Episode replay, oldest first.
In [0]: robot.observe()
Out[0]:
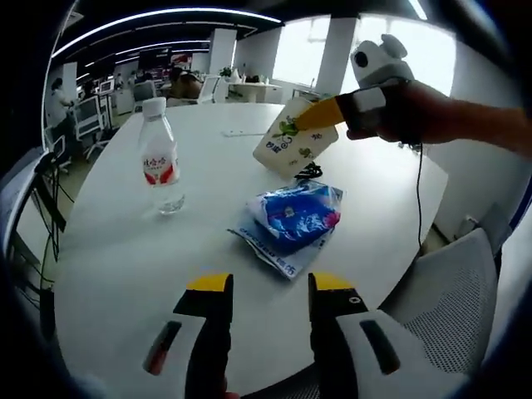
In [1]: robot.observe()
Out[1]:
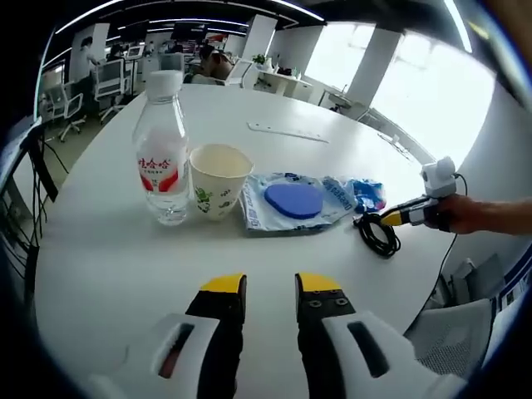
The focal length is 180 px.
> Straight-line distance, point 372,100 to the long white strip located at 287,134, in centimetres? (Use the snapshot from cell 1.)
That's roughly 278.9 centimetres.
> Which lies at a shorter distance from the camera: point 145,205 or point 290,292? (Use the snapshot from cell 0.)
Going with point 290,292.
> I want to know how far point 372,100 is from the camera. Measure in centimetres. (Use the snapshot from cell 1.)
225.1 centimetres, roughly.
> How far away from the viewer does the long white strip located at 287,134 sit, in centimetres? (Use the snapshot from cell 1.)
Roughly 51.1 centimetres.
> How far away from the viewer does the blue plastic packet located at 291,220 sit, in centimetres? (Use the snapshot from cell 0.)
Around 24.9 centimetres.
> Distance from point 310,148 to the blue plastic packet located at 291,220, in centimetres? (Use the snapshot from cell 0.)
I'd say 11.3 centimetres.
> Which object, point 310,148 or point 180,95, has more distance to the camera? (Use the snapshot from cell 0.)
Point 180,95 is farther.
